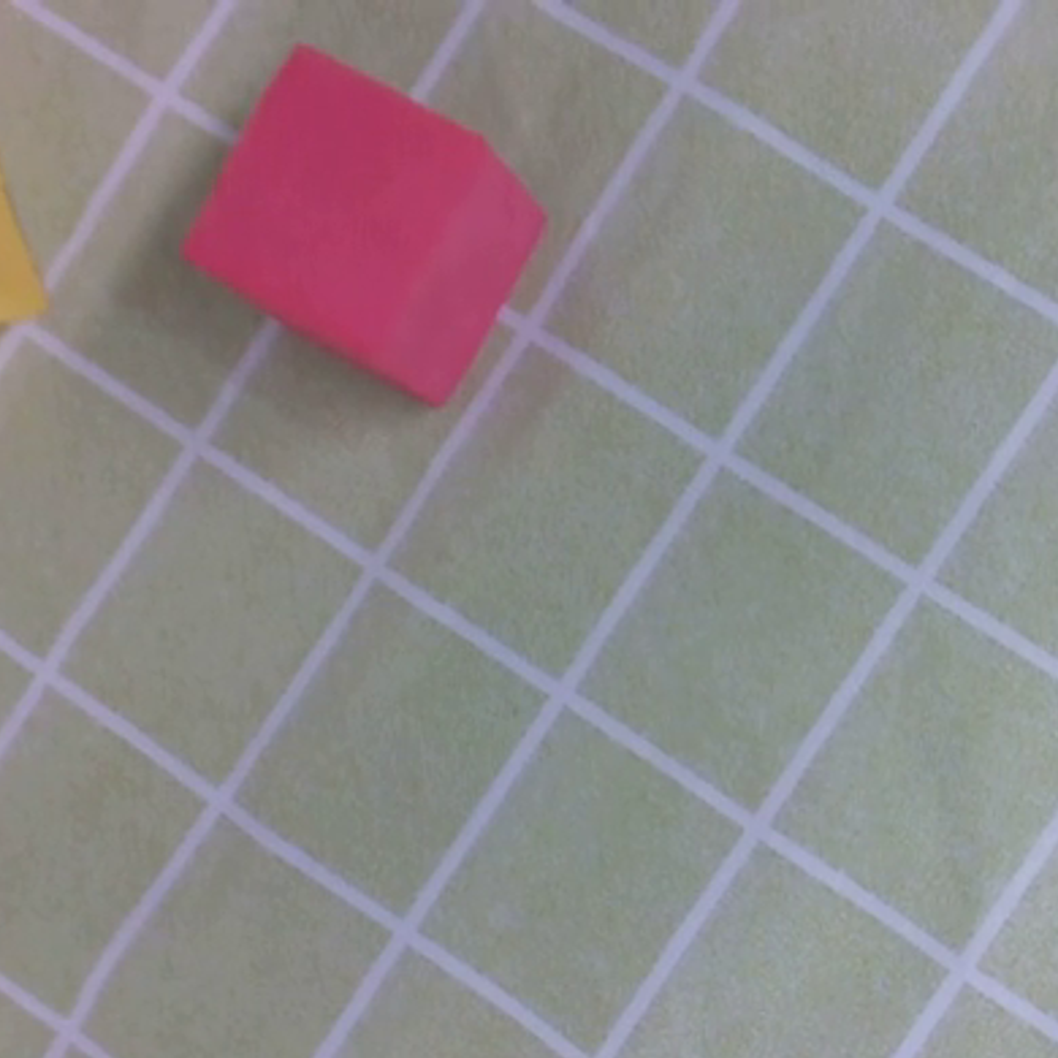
Is the pink cube at x=367, y=218 narrow enough to grasp if the fingers open to 4 inches? yes
left or right: which way should the pink cube at x=367, y=218 move to be centred horizontally in the shot? right
